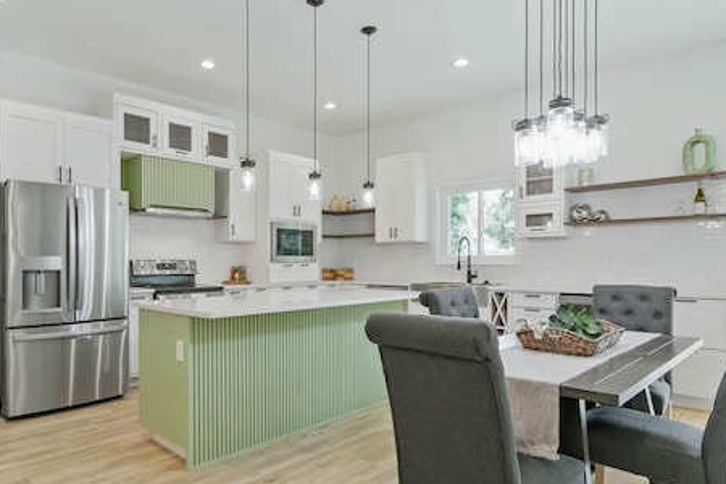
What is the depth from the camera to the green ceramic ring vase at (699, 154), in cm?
417.2
